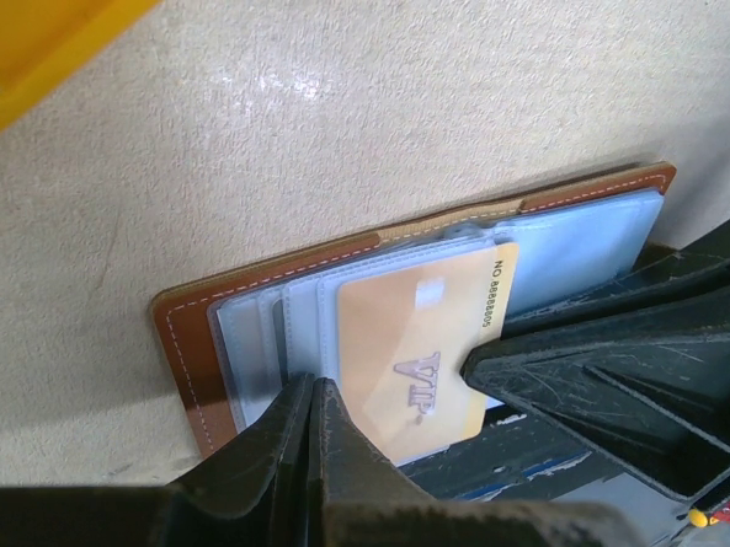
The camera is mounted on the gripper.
Hauling the tan credit card seen at (421, 312) over to the wallet seen at (225, 316), which side of the tan credit card seen at (421, 312) is the trailing side, left or right?
Answer: right
Which way would a fan aimed from the tan credit card seen at (421, 312) at the wallet seen at (225, 316) push the air, left or right as seen by the camera?
Answer: left
